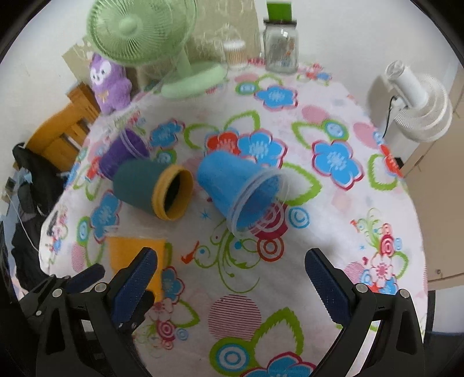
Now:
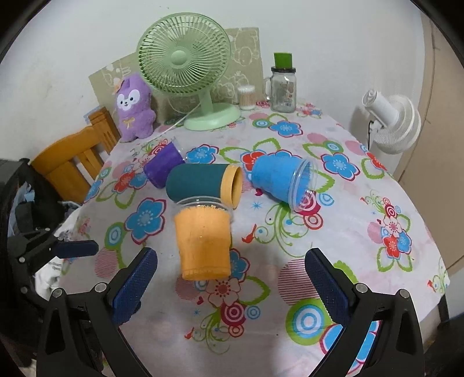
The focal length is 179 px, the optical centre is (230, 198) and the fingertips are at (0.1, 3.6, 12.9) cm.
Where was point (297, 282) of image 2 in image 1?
[228, 319]
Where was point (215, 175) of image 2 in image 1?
[149, 183]
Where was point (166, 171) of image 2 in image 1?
[117, 165]
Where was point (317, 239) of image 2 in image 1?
[267, 275]
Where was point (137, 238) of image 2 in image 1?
[98, 237]
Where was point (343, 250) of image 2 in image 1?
[297, 295]
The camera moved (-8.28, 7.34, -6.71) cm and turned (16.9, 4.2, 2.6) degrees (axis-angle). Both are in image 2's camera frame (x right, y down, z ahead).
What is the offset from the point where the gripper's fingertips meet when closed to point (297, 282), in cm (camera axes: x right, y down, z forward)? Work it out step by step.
Same point in image 1: (228, 319)
Lens distortion: too large to triangulate
Depth ≈ 18.2 cm
Right of the camera ≈ 7.8 cm
Down from the camera ≈ 9.9 cm
From the fingertips = (right, down, depth) - fingertips = (7.8, 9.9, 18.2) - (0.1, 3.6, 12.9) = (7.7, 6.3, 5.3) cm
Between the fingers? no
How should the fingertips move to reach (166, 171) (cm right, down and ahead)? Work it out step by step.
Same point in image 1: (117, 165)
Lens distortion: too large to triangulate
Depth ≈ 29.2 cm
Right of the camera ≈ -11.0 cm
Down from the camera ≈ -4.6 cm
From the fingertips = (right, down, depth) - fingertips = (-11.0, -4.6, 29.2) - (0.1, 3.6, 12.9) = (-11.1, -8.2, 16.3) cm
Between the fingers? no
